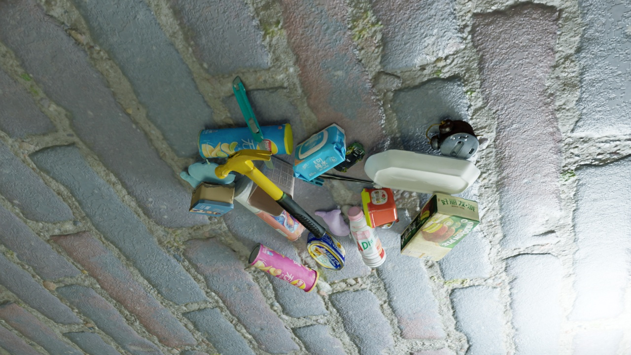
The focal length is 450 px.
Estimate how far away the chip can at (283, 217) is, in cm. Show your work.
Opposite edges: (235, 183), (300, 236)
Actual size parallel to the image plane: about 22.1 cm
Size in the image = sqrt((300 - 235)^2 + (236 - 183)^2) = 84 px
Depth = focal length * actual size / size in the image = 450 * 22.1 / 84 = 118.4 cm
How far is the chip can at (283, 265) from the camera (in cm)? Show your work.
Opposite edges: (251, 252), (316, 284)
Actual size parallel to the image plane: about 21.7 cm
Size in the image = sqrt((316 - 251)^2 + (284 - 252)^2) = 72 px
Depth = focal length * actual size / size in the image = 450 * 21.7 / 72 = 135.6 cm
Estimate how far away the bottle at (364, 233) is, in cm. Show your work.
Opposite edges: (352, 206), (378, 266)
Actual size parallel to the image plane: about 17.9 cm
Size in the image = sqrt((378 - 352)^2 + (266 - 206)^2) = 65 px
Depth = focal length * actual size / size in the image = 450 * 17.9 / 65 = 123.9 cm
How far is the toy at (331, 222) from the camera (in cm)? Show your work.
Opposite edges: (322, 211), (345, 236)
Actual size parallel to the image plane: about 9.2 cm
Size in the image = sqrt((345 - 322)^2 + (236 - 211)^2) = 34 px
Depth = focal length * actual size / size in the image = 450 * 9.2 / 34 = 121.8 cm
